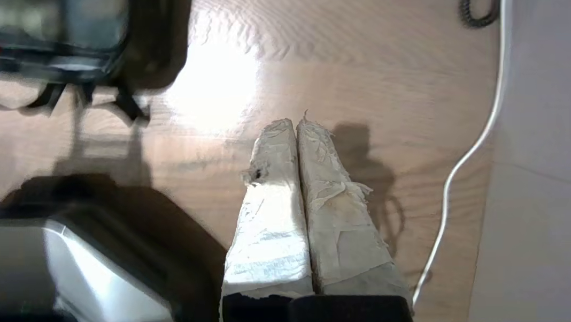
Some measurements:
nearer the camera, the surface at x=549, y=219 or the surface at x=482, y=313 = surface at x=549, y=219
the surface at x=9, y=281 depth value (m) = 0.344
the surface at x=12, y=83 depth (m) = 0.551
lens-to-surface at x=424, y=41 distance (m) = 0.579
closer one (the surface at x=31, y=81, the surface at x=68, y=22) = surface at x=68, y=22
